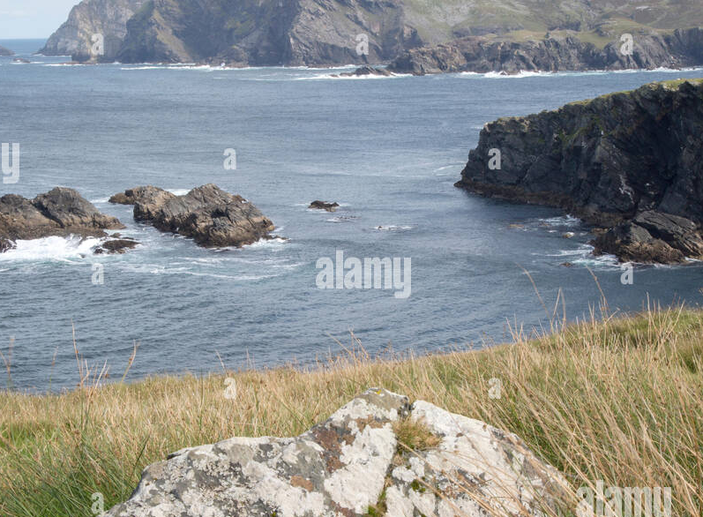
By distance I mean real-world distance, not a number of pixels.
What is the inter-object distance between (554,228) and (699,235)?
1126cm

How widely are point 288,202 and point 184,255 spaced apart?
16395mm

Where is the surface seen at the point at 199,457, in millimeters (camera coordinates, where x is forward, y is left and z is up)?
(5131, 956, -1252)

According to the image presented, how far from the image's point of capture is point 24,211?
192ft

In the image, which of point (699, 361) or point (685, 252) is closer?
point (699, 361)

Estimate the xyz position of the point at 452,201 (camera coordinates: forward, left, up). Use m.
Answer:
(71.39, -8.75, 4.87)

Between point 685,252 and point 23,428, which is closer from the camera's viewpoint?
point 23,428

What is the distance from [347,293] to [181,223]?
18079mm

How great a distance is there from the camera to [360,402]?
229 inches

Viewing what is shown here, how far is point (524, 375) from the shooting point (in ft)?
27.0

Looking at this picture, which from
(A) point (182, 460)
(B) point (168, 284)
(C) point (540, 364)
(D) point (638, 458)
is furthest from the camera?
(B) point (168, 284)

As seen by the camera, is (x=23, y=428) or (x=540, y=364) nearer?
(x=540, y=364)

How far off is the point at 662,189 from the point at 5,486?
206 ft

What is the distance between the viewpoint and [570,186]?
69.3 metres

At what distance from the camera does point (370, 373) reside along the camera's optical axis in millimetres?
11010

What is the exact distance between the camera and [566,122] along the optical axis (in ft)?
232

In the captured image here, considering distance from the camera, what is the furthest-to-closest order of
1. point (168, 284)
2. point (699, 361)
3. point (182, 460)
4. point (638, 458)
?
point (168, 284), point (699, 361), point (182, 460), point (638, 458)

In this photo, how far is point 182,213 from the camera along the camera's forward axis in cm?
6053

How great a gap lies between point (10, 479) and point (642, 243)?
166 feet

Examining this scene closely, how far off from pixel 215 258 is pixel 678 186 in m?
33.2

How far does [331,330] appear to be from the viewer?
40401 mm

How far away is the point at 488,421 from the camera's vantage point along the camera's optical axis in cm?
698

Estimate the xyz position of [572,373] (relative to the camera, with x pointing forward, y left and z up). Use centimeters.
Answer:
(794, -215, -112)
